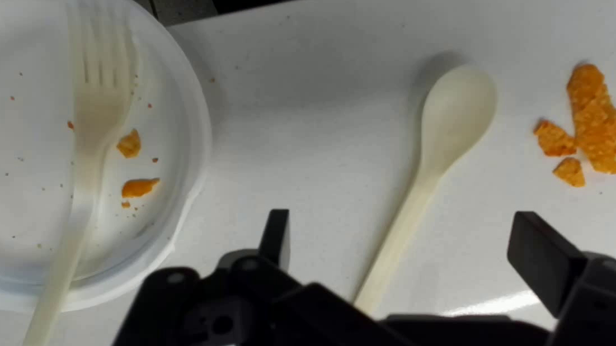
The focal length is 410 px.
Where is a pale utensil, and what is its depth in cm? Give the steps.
Position in the image: (100, 41)
Endpoints: (66, 294), (106, 9)
Size in the image = sqrt((106 - 66)^2 + (294 - 9)^2) = 288 px
Physical size: about 12.9 cm
Distance = focal length * physical size / size in the image = 410 * 12.9 / 288 = 18.4 cm
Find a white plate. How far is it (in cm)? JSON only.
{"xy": [16, 180], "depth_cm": 19.6}
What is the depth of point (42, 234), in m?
0.198
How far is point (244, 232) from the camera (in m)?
0.209
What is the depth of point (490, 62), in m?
0.208
